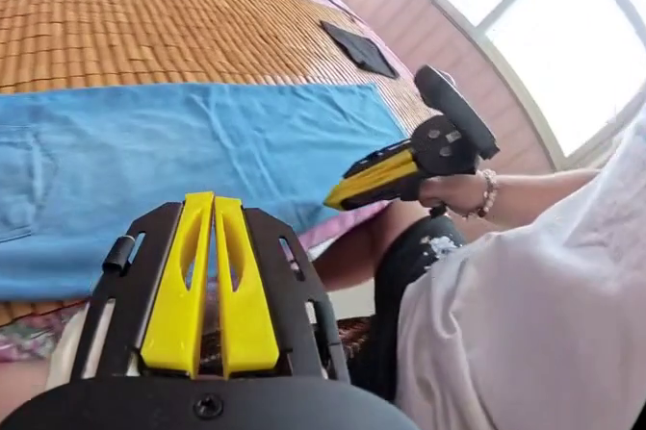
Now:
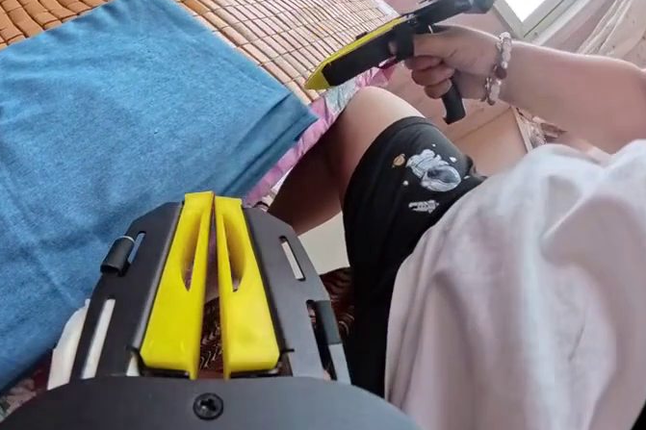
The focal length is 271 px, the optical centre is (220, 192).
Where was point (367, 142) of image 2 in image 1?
[403, 227]
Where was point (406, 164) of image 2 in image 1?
[429, 242]
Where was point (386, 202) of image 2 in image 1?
[408, 266]
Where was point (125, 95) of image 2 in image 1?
[272, 145]
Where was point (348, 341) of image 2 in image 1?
[364, 351]
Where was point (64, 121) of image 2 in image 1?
[236, 145]
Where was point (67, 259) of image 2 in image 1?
hidden
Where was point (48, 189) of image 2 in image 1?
[225, 180]
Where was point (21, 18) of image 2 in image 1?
[199, 57]
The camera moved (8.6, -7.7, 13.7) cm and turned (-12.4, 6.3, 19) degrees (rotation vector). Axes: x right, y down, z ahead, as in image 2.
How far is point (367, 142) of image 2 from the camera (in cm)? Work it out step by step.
In image 1: (403, 227)
Lens distortion: too large to triangulate
Depth: about 36.5 cm
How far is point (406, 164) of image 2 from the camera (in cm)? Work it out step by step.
In image 1: (429, 242)
Lens distortion: too large to triangulate
Depth: about 29.4 cm
